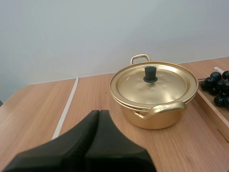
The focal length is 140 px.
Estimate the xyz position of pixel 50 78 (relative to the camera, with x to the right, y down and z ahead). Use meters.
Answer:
(-0.245, -0.025, 0.507)

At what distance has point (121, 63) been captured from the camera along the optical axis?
484mm

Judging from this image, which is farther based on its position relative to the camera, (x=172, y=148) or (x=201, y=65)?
(x=201, y=65)

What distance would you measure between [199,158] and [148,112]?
0.349ft

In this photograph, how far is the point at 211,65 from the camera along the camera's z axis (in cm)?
44.6

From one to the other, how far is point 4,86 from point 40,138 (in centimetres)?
36.6

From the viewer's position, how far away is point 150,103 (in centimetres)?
23.2

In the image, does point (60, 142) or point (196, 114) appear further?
point (196, 114)

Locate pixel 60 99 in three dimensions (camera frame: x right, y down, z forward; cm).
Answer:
(-16.4, 4.0, 40.7)

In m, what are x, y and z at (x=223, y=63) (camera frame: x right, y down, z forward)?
(0.341, -0.069, 0.441)

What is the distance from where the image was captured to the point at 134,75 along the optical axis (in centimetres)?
31.4

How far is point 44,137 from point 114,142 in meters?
0.281

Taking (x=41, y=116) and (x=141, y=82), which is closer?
(x=141, y=82)

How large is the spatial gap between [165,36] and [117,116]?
0.297 metres

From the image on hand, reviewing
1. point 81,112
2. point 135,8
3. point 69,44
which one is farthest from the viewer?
point 69,44

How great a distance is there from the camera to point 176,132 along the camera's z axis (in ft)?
0.839

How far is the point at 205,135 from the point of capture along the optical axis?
24.1cm

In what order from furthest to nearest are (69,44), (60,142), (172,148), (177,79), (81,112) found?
(69,44), (81,112), (177,79), (172,148), (60,142)

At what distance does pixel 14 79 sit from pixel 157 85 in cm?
51.6

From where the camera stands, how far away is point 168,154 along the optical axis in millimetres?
223

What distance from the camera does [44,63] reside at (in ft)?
1.558

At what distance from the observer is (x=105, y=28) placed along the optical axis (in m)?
0.418

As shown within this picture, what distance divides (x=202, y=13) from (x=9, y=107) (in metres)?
0.633
